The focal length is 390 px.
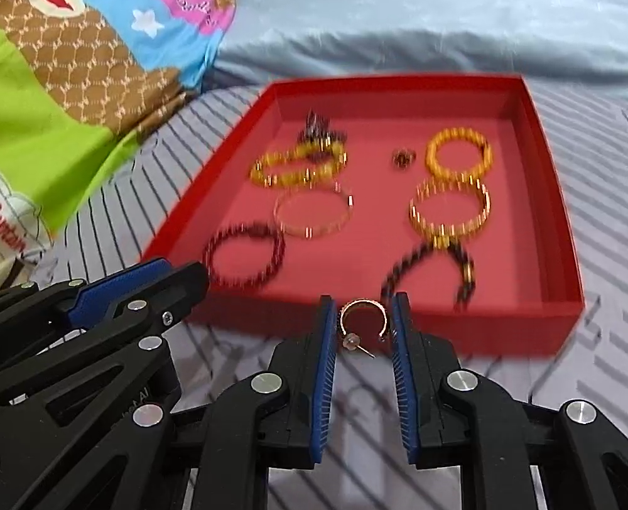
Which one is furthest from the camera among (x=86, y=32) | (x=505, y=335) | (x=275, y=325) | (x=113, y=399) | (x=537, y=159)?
(x=86, y=32)

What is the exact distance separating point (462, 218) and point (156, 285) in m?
0.198

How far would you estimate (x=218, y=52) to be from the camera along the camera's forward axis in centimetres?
53.9

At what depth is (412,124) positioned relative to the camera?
33.3 centimetres

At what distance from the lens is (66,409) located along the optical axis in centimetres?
7.3

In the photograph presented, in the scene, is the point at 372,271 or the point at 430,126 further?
the point at 430,126

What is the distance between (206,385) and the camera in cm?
21.4

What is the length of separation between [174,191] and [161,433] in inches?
12.54

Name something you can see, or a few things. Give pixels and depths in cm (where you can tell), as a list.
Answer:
- matching gold hoop earring [362,312]
- red tray [557,193]: 18.2 cm

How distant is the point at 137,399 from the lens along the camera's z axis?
0.080 metres

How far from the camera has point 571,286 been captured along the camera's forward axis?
0.151m

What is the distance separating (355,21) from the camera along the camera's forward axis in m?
0.484

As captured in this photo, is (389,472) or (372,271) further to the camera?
(372,271)

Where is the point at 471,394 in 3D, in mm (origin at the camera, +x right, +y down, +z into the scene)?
(30, 28, 69)

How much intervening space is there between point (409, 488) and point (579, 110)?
0.363 meters

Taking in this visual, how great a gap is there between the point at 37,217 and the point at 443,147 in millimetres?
451

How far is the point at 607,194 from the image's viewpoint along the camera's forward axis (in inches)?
8.94

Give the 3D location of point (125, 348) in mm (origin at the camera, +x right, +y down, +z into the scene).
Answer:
(-50, 26, 93)
